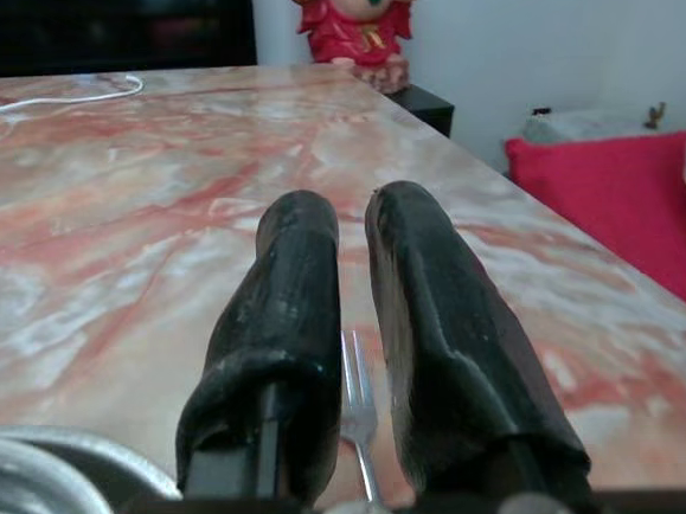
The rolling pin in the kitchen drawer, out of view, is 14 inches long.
What's the 3D distance the red figurine at pixel column 354, row 19 to pixel column 4, row 123, in centimetres? Answer in JSON. -> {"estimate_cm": 87.4}
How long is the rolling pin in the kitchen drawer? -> 14 inches
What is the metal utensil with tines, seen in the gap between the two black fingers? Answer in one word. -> Fork
Say the depth of the red figurine at pixel column 354, row 19. Answer in centimetres. Answer in JSON. -> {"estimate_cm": 117.2}
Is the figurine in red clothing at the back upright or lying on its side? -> Upright
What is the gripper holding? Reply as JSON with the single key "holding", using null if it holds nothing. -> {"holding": null}
